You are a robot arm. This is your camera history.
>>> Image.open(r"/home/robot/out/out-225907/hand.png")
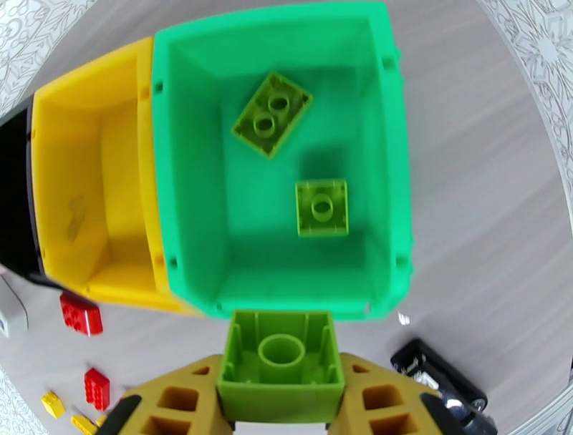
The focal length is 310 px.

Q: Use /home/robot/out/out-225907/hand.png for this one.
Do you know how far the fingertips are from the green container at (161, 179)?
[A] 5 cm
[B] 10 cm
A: [B]
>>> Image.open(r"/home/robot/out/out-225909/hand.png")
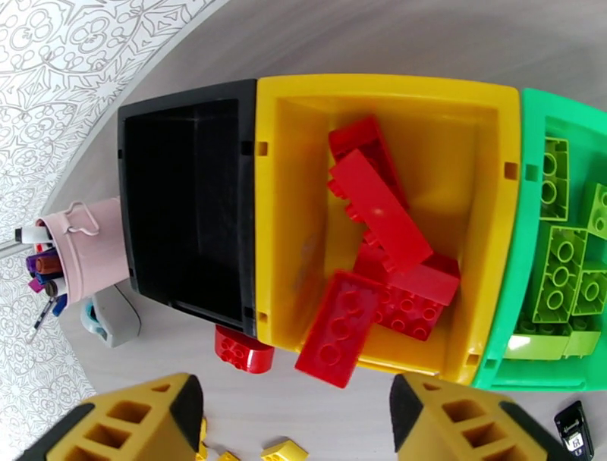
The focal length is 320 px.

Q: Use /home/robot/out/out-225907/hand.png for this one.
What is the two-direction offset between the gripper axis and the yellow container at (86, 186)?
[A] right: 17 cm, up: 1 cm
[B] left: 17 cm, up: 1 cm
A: [B]
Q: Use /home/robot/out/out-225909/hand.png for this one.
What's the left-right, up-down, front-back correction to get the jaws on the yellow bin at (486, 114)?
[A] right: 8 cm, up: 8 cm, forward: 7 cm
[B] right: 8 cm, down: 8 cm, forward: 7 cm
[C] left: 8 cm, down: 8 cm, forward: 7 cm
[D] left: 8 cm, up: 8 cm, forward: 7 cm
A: [A]
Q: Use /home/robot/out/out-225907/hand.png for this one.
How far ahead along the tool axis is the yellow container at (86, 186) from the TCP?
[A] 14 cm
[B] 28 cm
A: [A]
